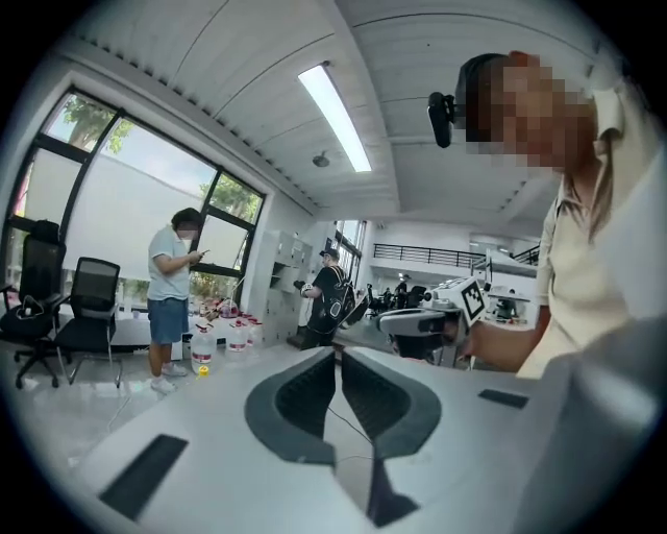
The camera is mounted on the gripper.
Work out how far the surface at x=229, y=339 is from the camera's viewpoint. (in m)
1.622 meters
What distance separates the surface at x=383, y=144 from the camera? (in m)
1.363 meters
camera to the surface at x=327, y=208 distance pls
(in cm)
342.7 centimeters
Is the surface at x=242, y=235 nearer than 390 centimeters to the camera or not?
yes
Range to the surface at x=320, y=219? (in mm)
3489 millimeters
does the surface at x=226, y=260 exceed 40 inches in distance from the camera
yes
